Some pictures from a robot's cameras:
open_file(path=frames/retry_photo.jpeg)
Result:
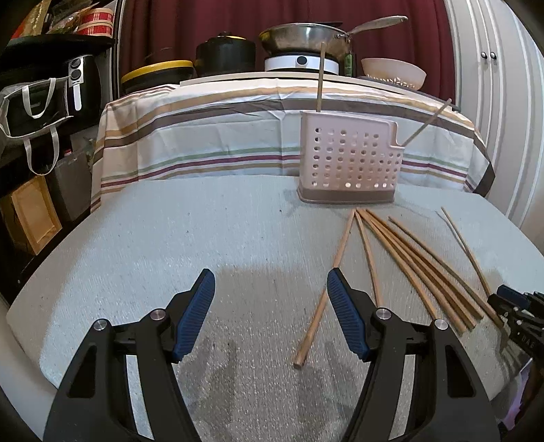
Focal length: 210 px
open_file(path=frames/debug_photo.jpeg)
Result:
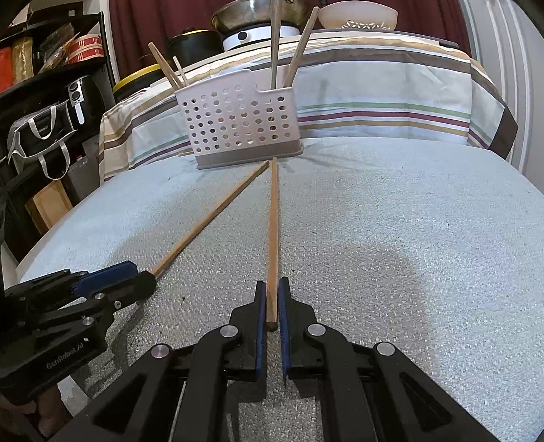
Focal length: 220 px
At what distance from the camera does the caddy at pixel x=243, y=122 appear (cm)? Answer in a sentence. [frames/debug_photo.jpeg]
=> The z-distance from the camera to the caddy at pixel x=243, y=122 is 31.4 cm.
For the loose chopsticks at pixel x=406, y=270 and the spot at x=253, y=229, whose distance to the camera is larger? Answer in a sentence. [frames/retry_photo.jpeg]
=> For the loose chopsticks at pixel x=406, y=270 versus the spot at x=253, y=229, the deeper object is the spot at x=253, y=229.
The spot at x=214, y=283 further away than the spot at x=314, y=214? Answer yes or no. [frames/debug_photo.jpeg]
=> no
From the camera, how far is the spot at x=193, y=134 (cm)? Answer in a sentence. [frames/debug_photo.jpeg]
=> From where the picture was taken, the spot at x=193, y=134 is about 34.2 cm away.
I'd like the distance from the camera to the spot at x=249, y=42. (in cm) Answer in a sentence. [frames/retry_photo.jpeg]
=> Relative to the camera, the spot at x=249, y=42 sits at a depth of 53.5 cm.
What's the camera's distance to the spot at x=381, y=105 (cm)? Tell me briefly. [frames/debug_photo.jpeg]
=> The depth of the spot at x=381, y=105 is 39.8 cm.
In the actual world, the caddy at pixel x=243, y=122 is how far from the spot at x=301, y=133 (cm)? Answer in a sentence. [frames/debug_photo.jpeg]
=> distance from the caddy at pixel x=243, y=122 to the spot at x=301, y=133 is roughly 22.1 cm
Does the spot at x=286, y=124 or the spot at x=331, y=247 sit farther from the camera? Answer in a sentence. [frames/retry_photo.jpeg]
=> Checking the spot at x=286, y=124 against the spot at x=331, y=247, the farther from the camera turns out to be the spot at x=286, y=124.
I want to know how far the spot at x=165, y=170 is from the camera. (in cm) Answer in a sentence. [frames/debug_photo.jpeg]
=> The camera is separated from the spot at x=165, y=170 by 42.3 cm.
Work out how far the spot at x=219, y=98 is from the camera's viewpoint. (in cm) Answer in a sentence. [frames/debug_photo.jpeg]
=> From the lens, the spot at x=219, y=98 is about 29.3 cm away.
